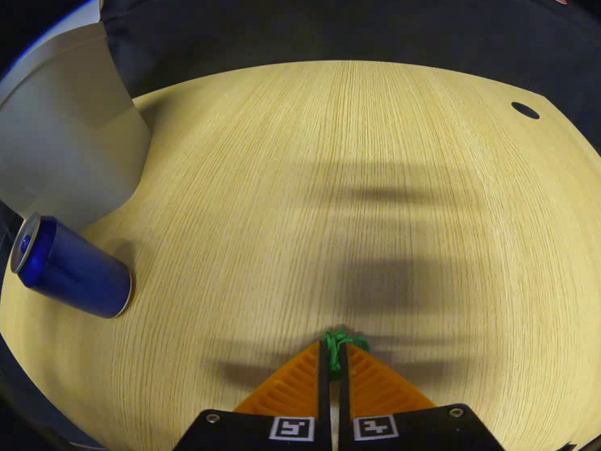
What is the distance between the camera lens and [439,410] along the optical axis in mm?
58

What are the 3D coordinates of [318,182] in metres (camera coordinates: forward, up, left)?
(0.211, 0.040, -0.014)

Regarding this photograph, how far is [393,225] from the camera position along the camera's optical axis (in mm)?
180

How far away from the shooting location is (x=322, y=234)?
7.29 inches

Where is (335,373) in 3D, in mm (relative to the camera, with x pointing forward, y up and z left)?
(111, -85, -16)

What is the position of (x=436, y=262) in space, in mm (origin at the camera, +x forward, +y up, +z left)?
(160, -28, -93)

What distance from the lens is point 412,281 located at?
0.512 feet

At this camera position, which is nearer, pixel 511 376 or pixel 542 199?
pixel 511 376

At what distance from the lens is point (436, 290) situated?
150 mm

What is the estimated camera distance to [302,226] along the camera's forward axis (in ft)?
0.63

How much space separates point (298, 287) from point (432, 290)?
0.295 ft

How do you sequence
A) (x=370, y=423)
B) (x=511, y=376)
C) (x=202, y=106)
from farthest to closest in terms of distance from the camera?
(x=202, y=106) → (x=511, y=376) → (x=370, y=423)

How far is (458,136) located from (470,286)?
7.02 inches

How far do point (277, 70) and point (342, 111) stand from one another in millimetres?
187

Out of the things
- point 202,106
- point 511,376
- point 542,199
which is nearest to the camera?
point 511,376

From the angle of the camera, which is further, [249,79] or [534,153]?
[249,79]

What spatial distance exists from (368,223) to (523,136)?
0.26 metres

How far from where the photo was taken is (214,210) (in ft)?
0.71

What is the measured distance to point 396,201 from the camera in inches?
7.47

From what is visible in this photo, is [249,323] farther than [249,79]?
No

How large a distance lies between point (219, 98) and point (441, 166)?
0.32 meters

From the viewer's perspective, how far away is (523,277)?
0.14 m

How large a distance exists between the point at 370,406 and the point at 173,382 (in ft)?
0.49
